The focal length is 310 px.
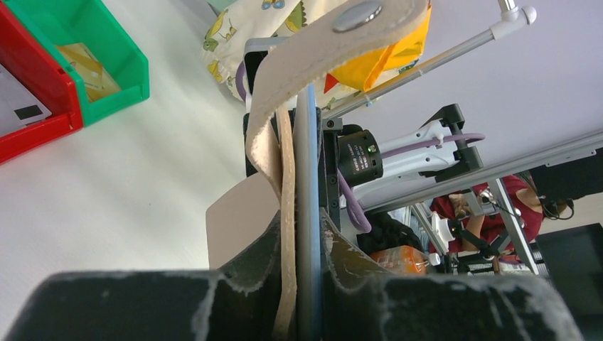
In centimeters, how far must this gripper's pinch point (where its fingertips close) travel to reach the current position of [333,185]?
9.6

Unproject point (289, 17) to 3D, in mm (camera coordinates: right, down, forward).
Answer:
(-27, -241, 479)

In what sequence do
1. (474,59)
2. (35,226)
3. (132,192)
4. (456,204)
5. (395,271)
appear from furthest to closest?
(456,204) > (395,271) > (474,59) > (132,192) > (35,226)

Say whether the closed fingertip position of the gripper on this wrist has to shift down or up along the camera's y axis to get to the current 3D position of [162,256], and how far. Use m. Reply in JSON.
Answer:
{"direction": "down", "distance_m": 0.108}

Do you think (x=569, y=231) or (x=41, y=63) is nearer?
(x=41, y=63)

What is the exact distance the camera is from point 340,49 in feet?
0.229

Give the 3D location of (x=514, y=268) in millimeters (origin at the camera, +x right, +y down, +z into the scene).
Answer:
(1970, 917, 2885)

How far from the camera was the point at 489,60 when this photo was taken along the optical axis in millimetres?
711

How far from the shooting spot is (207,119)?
624 mm

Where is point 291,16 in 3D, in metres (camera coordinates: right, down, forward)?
(-0.023, -0.241, 0.475)

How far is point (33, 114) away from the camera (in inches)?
14.62

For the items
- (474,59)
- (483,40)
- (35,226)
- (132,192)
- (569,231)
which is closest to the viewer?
(35,226)

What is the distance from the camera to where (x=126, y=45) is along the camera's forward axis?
1.482 feet

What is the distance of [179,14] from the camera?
665 millimetres

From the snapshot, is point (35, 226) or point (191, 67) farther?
point (191, 67)

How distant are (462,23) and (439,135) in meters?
0.420

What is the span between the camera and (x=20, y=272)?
32.8 cm

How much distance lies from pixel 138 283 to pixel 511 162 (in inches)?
37.90

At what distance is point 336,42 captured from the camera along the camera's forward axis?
0.071m

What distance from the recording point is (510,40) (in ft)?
2.228

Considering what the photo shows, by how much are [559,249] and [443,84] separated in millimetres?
4481

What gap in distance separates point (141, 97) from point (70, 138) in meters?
0.119

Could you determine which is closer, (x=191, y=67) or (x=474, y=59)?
(x=191, y=67)

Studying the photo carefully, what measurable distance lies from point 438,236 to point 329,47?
1.608 meters

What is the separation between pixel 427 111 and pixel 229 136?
521 mm

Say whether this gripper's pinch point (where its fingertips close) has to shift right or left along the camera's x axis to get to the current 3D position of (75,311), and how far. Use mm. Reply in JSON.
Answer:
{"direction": "left", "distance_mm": 22}

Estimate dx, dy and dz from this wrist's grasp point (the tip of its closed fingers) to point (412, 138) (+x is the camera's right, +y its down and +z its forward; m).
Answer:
(0.142, -0.062, 0.255)
